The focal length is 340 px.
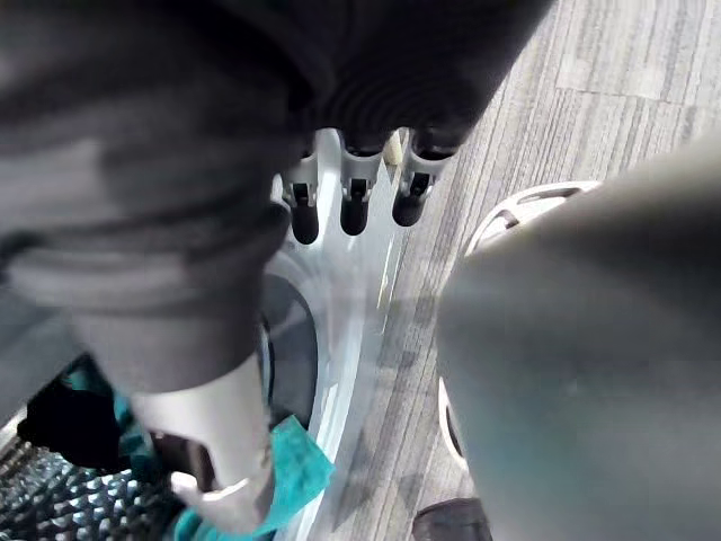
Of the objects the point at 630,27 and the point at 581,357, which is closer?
the point at 581,357

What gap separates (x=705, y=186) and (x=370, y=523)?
2.089ft

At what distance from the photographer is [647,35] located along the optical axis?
48.7 centimetres

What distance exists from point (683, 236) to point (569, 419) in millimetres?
62

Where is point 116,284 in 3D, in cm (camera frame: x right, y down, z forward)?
(-3.1, 0.0, 4.5)

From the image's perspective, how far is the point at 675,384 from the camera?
0.268ft

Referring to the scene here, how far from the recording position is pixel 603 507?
86 millimetres

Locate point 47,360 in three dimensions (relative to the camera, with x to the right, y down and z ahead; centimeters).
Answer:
(-7.2, 1.8, 8.1)

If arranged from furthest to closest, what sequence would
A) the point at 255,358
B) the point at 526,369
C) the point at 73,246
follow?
the point at 526,369, the point at 255,358, the point at 73,246

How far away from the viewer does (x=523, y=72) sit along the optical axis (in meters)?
0.531

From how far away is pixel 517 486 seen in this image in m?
0.110

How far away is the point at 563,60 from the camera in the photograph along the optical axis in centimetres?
51.6

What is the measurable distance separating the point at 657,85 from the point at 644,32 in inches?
3.34

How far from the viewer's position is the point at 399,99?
7.1 centimetres

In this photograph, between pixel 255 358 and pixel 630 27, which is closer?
pixel 255 358

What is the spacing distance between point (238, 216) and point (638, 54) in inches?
27.75

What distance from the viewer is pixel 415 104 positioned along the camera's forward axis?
74mm

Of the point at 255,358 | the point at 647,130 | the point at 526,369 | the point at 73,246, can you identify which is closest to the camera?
the point at 73,246

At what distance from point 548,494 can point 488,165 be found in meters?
0.532

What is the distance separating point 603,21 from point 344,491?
2.795 ft

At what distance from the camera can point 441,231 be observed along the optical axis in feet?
1.824

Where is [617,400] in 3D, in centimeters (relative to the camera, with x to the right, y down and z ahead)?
(7.1, 3.1, 9.0)

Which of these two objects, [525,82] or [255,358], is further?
[525,82]
